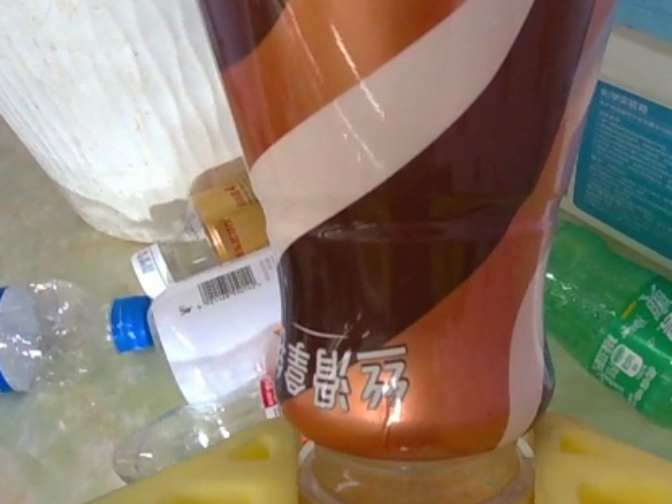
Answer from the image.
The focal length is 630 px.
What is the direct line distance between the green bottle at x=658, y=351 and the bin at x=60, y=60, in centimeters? ~32.1 centimeters
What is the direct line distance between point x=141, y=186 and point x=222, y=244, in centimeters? ~7.8 centimeters
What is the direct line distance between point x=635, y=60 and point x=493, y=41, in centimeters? ~25.5 centimeters
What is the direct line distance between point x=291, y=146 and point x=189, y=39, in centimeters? ~29.3 centimeters
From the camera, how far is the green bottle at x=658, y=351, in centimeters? ~27.0 centimeters
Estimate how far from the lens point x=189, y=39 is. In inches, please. ~13.1 inches
